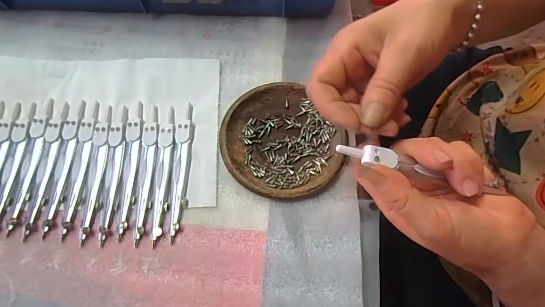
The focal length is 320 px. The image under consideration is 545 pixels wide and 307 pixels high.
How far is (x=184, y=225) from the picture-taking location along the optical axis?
0.291 metres

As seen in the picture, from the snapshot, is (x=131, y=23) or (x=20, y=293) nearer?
(x=20, y=293)

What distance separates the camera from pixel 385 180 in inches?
8.48

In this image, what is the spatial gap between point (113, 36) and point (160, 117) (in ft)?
0.385

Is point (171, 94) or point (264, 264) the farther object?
point (171, 94)

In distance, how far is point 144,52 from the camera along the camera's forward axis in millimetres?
340

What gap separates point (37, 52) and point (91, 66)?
0.196ft

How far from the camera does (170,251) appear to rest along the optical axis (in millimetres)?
284

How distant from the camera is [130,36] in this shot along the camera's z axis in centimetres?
35.0

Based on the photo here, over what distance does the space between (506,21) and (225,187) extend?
0.332 metres

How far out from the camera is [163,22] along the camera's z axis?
0.354 metres

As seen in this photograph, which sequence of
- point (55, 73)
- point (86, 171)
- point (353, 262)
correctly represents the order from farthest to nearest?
point (55, 73)
point (86, 171)
point (353, 262)

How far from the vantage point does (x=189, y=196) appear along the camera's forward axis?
11.70 inches

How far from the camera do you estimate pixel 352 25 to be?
0.225m

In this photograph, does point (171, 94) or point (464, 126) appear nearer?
point (171, 94)

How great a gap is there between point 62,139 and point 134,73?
0.305 ft

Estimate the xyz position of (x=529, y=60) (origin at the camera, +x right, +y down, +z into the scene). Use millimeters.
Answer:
(317, -115, 401)

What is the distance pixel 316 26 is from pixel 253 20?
0.228 ft

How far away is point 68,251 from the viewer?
0.933 ft

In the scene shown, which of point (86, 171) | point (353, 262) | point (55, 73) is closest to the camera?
point (353, 262)

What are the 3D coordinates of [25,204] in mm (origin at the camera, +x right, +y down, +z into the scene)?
(-225, 46, 296)

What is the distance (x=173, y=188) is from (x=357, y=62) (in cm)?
19.3

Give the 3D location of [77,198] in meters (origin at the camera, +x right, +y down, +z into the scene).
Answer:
(-0.179, 0.041, 0.297)
